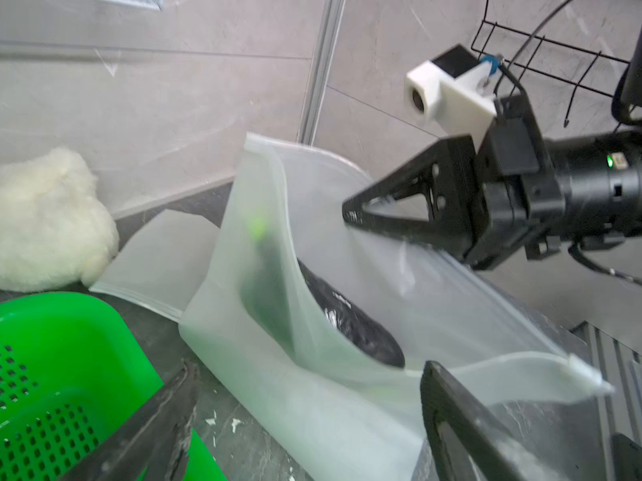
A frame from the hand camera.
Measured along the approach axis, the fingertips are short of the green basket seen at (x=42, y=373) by 0.105 metres.
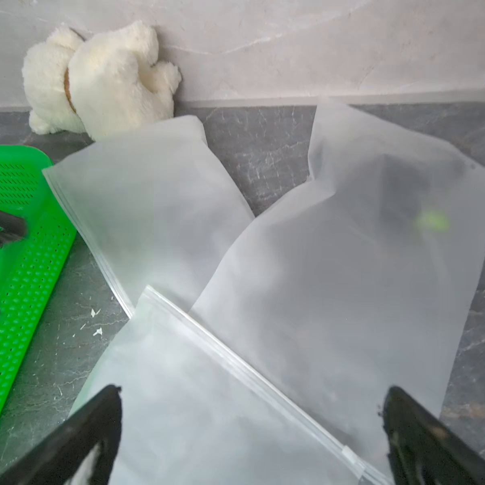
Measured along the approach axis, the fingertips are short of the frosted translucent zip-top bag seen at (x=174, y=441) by 0.089 metres.
